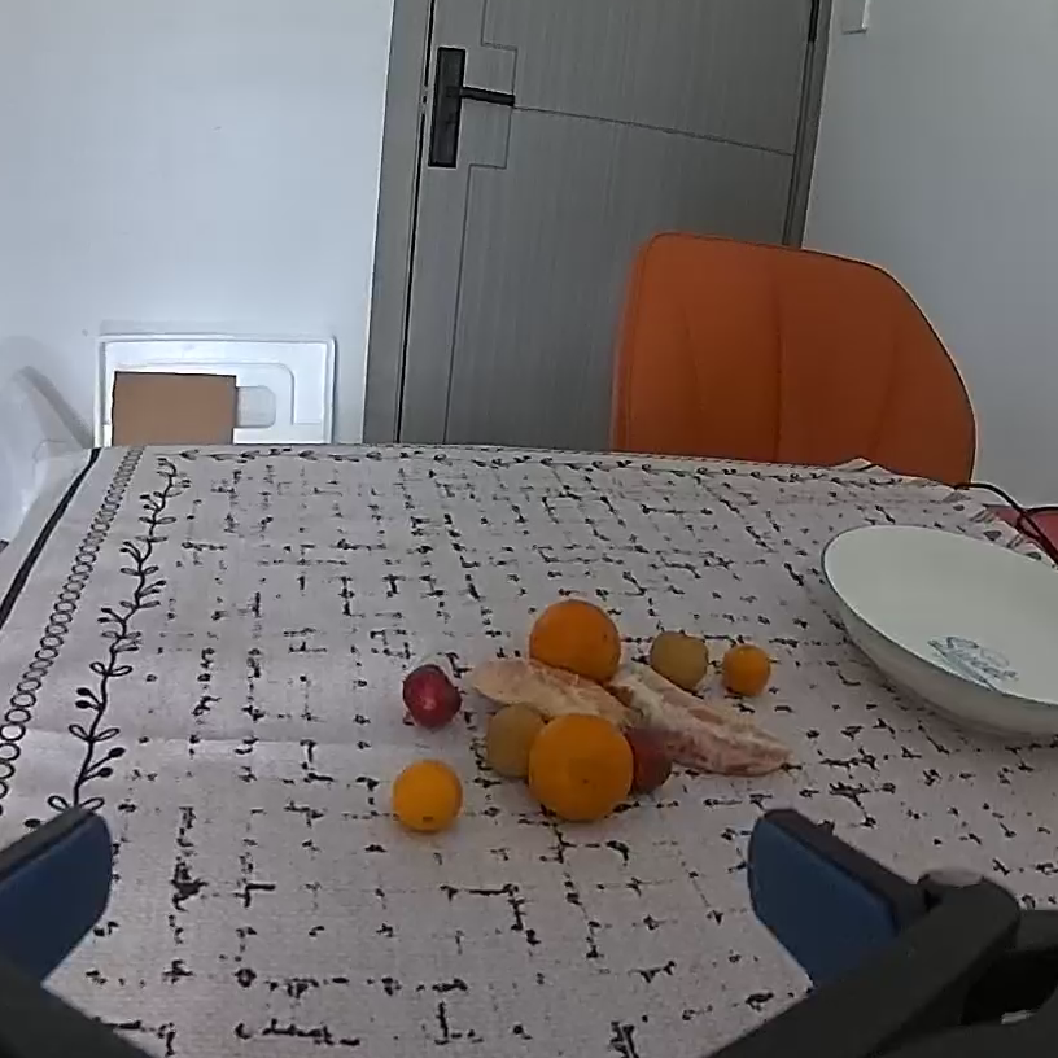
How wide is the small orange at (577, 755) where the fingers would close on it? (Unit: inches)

Something like 1.5 in.

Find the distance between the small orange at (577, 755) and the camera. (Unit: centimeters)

Roughly 34.3 cm from the viewpoint.

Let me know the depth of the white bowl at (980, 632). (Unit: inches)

That's 19.9 in.

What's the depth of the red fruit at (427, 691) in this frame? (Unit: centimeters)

The camera is 39.4 cm from the red fruit at (427, 691).

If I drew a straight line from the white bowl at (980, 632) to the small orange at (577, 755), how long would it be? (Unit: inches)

~12.5 in

